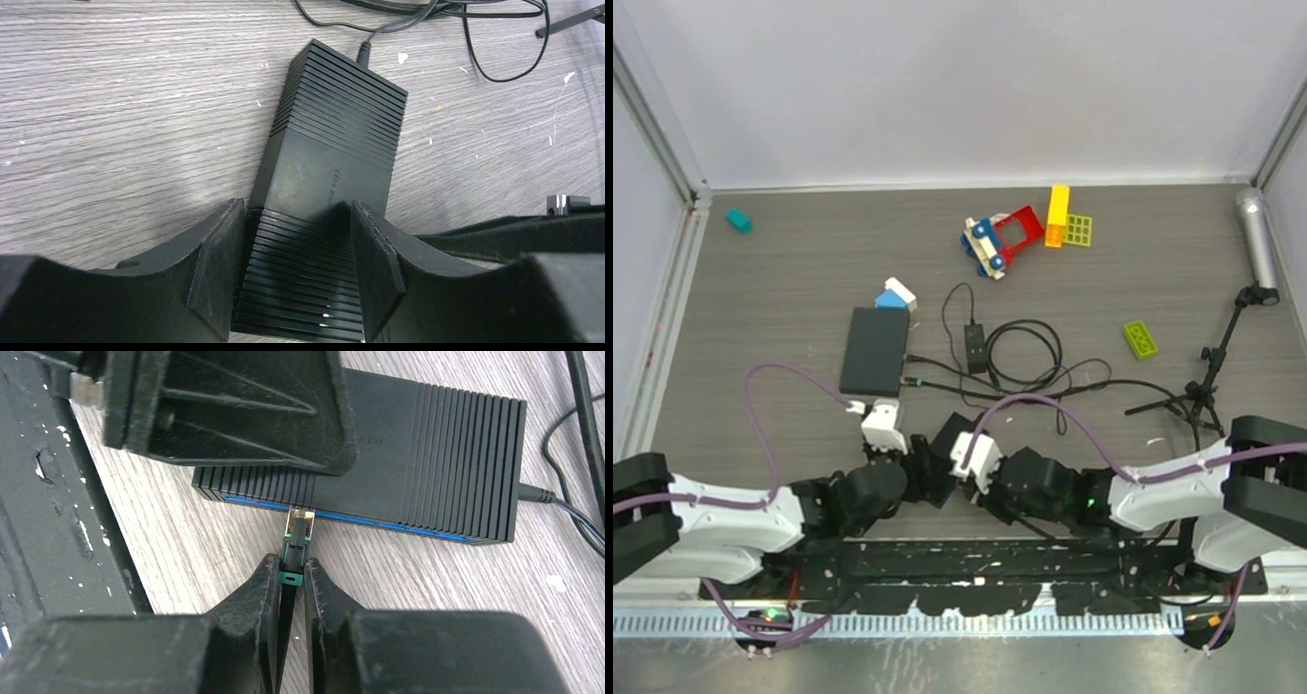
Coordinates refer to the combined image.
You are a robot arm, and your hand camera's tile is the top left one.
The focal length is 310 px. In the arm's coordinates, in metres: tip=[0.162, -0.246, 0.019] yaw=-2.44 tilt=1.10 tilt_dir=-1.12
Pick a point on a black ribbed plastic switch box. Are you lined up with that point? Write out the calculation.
Black ribbed plastic switch box: pixel (335, 143)
Spot straight below the gripper: (297, 209)
Gap right in the picture ≈ 0.015 m
Gap up in the picture ≈ 0.032 m
Picture right, in the arm's axes = (cos(yaw), sin(yaw)) = (cos(-2.44), sin(-2.44)) = (-0.764, -0.645)
Picture up, in the arm's axes = (-sin(yaw), cos(yaw)) = (0.645, -0.764)
Move = gap right × picture right + gap up × picture up = 0.015 × (-0.764, -0.645) + 0.032 × (0.645, -0.764) = (0.009, -0.034) m
Goal = tip + move = (0.162, -0.246) + (0.009, -0.034) = (0.171, -0.280) m
Distance to move = √(0.009² + (-0.034)²) = 0.035 m
Lined up (within 0.02 m)? 0.035 ≥ 0.02, so no
